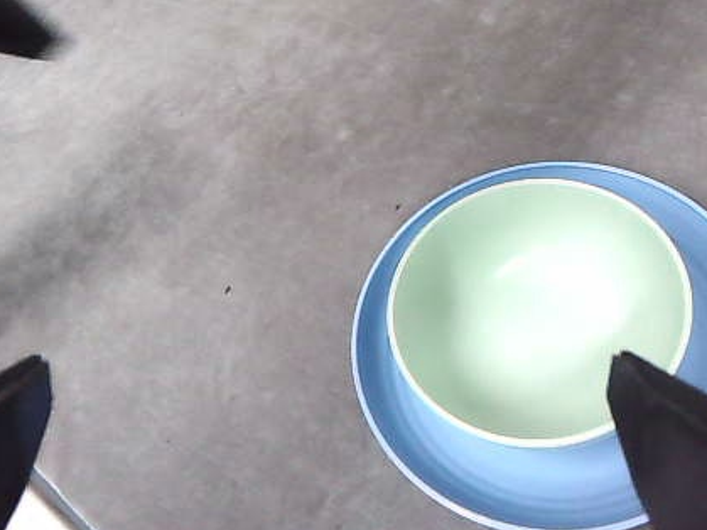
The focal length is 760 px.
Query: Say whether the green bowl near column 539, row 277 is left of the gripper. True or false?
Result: false
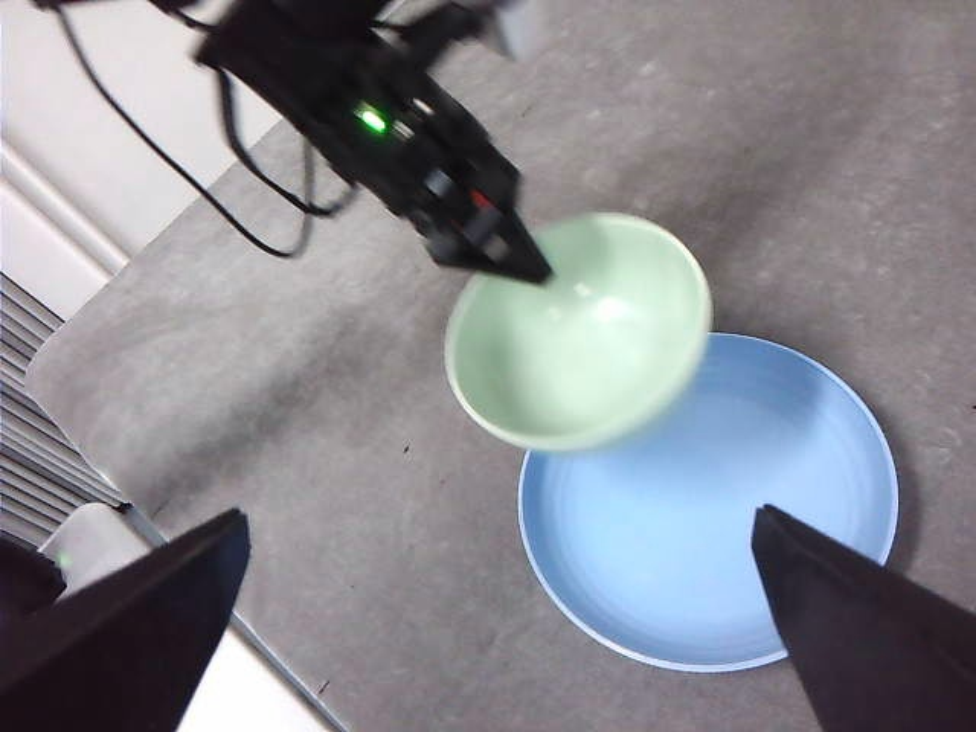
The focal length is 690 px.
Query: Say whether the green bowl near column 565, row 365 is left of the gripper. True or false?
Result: false
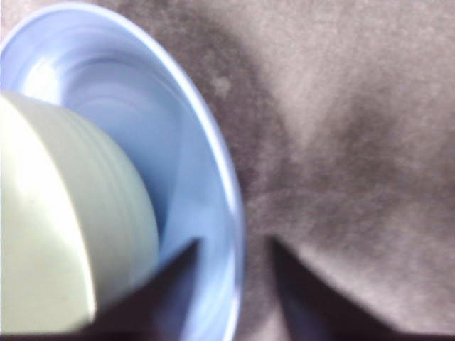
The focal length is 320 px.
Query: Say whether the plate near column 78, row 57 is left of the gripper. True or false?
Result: true
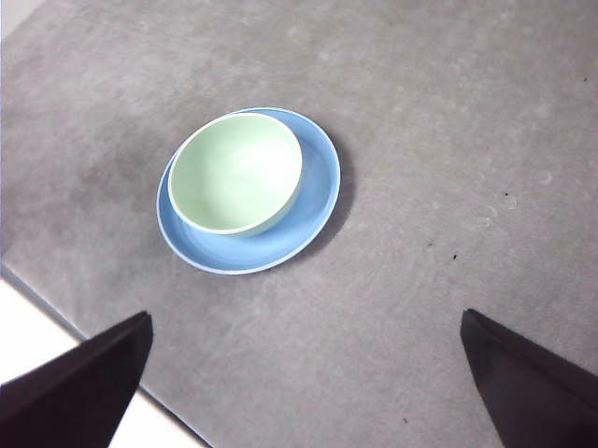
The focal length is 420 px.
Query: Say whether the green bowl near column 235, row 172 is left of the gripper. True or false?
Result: true
